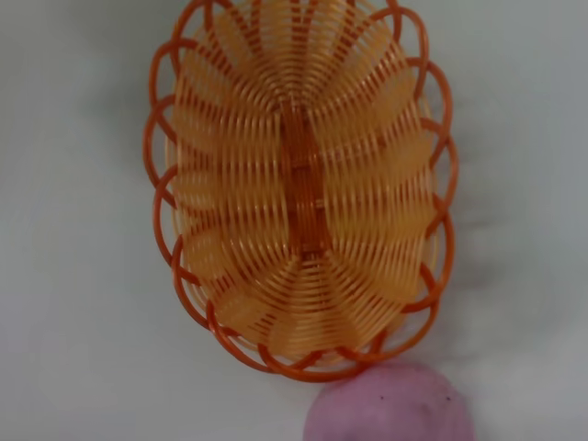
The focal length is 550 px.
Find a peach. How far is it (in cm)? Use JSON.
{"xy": [390, 404], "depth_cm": 19.3}
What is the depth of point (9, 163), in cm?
27.0
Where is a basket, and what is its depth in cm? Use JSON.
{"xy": [299, 184], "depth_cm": 25.5}
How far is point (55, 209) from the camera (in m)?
0.263
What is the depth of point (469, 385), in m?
0.238
